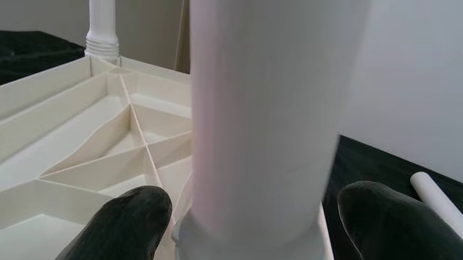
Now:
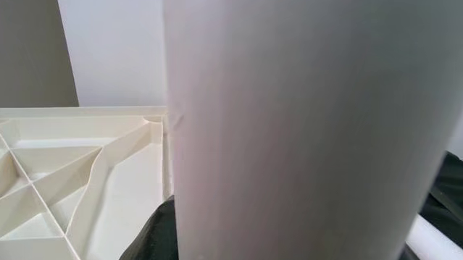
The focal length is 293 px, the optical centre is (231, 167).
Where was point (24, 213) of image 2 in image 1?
[133, 171]
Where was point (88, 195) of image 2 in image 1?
[191, 172]
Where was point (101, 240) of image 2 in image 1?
hidden
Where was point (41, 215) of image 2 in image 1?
[144, 177]
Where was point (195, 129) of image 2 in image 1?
out of view
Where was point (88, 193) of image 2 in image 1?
[191, 170]
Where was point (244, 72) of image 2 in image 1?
out of view
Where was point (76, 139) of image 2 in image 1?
[187, 109]
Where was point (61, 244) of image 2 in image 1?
hidden
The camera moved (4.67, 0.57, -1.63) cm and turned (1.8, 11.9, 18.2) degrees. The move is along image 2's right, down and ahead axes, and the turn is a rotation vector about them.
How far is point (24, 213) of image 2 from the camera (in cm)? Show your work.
In image 1: (133, 171)
Lens distortion: small
Corrected for the turn = (133, 171) rotated by (-1.8, -11.9, -18.2) degrees = (68, 225)
Parallax in x = 68 - 24 = 44 px
Pixels from centre = 68 - 231 = -163 px
Depth = (focal length · move right - pixels from centre · move ahead) / parallax = (293 · 4.67 - (-163) · (-1.63)) / 44 = (1368.31 - 265.69) / 44 = 1102.62 / 44 = 25.1 cm
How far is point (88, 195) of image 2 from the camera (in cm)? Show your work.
In image 1: (191, 172)
Lens distortion: small
Corrected for the turn = (191, 172) rotated by (-1.8, -11.9, -18.2) degrees = (133, 204)
Parallax in x = 133 - 88 = 45 px
Pixels from centre = 133 - 231 = -98 px
Depth = (focal length · move right - pixels from centre · move ahead) / parallax = (293 · 4.67 - (-98) · (-1.63)) / 45 = (1368.31 - 159.74) / 45 = 1208.57 / 45 = 26.9 cm
